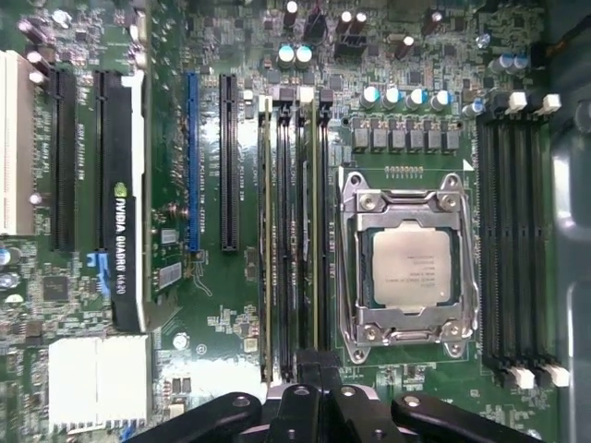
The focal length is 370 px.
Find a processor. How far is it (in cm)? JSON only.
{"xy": [408, 268], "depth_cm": 19.4}
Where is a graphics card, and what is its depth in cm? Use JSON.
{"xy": [126, 250], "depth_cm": 11.9}
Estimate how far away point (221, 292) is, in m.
0.190
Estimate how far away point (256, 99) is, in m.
0.195
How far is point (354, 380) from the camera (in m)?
0.197
